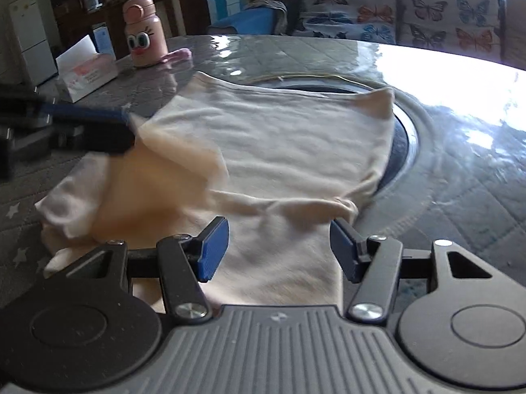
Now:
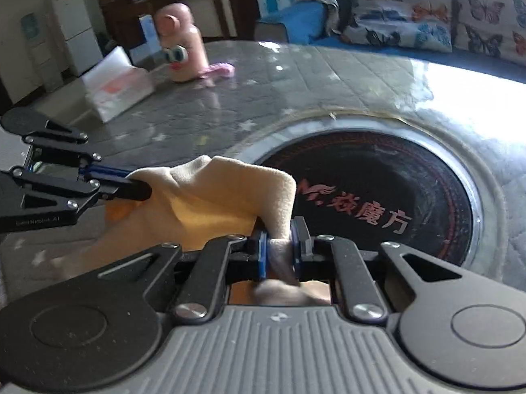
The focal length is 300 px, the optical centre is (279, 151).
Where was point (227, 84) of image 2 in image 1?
[186, 65]
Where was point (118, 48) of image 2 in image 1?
[85, 36]
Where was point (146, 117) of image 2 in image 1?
[112, 94]
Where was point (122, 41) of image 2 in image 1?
hidden
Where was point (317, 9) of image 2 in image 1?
[266, 14]
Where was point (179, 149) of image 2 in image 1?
[146, 111]
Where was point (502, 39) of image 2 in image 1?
[446, 35]
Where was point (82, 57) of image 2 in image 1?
[37, 70]
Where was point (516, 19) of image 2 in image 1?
[459, 15]
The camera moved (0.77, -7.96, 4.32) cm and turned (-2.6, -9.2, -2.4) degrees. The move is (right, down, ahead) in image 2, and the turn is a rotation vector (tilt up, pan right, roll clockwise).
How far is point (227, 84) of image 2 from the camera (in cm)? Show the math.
In image 1: (186, 65)
Lens distortion: too large to triangulate
Estimated depth ≈ 50.7 cm
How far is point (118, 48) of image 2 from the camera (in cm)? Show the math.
In image 1: (85, 36)
Lens distortion: too large to triangulate
Estimated depth ≈ 51.4 cm
